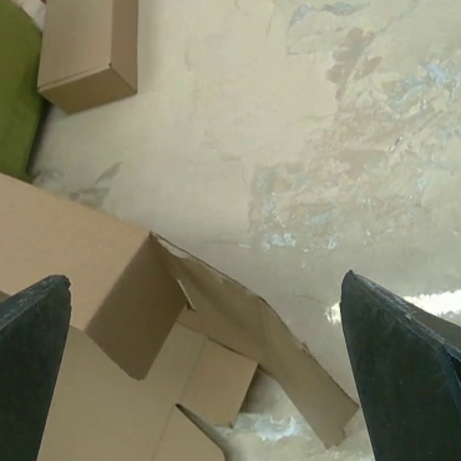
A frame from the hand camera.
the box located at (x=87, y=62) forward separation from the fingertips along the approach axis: 35.9 centimetres.
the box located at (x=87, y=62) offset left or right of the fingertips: Left: 11.9 centimetres.
